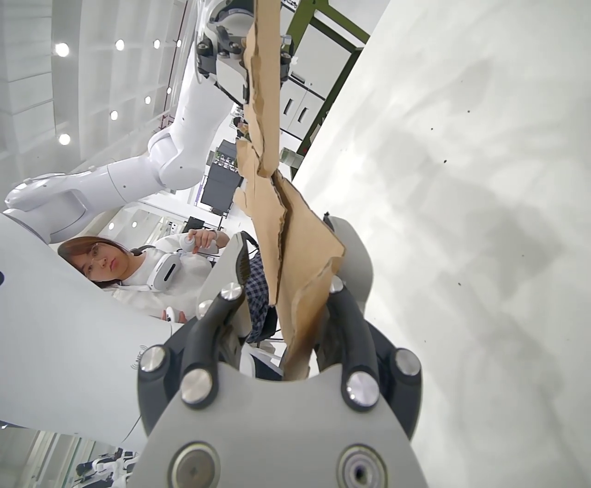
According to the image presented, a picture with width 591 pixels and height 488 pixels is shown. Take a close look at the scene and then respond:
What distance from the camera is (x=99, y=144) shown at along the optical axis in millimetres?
4193

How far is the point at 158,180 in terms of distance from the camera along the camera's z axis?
455mm

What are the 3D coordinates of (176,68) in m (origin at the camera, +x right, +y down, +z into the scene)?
(-2.892, -4.151, 5.374)

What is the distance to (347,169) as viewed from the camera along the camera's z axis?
0.390 m

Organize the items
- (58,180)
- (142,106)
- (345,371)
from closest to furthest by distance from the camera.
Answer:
(345,371), (58,180), (142,106)

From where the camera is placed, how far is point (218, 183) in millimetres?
4448

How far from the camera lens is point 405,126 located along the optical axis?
28.3cm

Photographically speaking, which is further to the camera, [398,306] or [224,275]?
[398,306]

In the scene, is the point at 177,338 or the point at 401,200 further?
the point at 401,200

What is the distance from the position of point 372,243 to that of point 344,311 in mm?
223

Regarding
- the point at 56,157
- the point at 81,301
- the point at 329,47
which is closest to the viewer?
the point at 81,301

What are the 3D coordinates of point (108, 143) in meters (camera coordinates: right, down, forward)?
(-3.789, -1.840, 4.412)

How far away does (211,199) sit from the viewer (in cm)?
455.2

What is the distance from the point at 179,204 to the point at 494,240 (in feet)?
18.990

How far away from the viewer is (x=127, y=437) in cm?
31.2

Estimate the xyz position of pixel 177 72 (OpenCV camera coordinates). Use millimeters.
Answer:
(-2886, -4074, 5444)

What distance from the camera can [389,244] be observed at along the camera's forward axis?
25.2 centimetres

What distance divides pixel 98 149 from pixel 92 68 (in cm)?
147.3

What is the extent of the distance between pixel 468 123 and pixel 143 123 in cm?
674.2

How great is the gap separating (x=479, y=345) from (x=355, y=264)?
5.27 inches

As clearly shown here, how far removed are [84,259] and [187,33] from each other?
6.774 m

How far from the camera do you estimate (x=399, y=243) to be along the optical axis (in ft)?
0.789
